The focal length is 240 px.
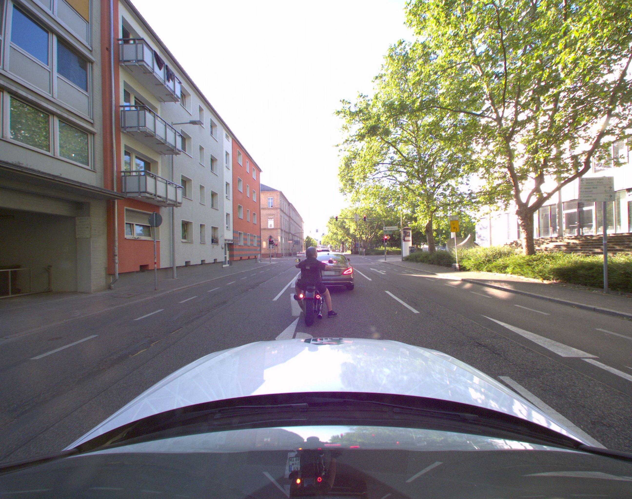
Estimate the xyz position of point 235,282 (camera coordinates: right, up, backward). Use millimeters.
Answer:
(-4346, -1720, -12082)

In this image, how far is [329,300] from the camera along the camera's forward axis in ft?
18.0

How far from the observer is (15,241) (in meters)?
9.08

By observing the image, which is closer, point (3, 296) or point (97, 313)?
point (97, 313)

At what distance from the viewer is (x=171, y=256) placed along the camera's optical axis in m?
13.2

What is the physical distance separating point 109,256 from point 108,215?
1.65 metres

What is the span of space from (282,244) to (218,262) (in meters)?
32.0

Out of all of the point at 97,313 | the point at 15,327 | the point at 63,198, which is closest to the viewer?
the point at 15,327

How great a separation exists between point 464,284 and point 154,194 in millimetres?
14014

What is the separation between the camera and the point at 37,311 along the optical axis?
252 inches

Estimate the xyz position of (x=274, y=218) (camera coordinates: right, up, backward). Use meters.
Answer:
(-9.41, 6.00, -48.71)

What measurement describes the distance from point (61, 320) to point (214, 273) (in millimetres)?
10157

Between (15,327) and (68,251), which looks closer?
(15,327)

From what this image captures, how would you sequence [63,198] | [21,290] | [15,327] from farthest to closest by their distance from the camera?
[21,290]
[63,198]
[15,327]

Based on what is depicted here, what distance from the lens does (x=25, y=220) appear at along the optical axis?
29.8ft

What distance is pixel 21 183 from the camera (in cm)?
682

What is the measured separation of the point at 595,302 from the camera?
629 centimetres

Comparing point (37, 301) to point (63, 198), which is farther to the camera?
point (63, 198)

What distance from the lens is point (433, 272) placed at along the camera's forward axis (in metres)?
14.8

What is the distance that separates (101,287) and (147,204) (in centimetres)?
429

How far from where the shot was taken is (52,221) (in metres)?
9.09

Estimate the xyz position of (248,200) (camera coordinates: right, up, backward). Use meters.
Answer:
(-8.19, 5.35, -26.86)

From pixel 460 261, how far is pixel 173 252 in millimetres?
17295
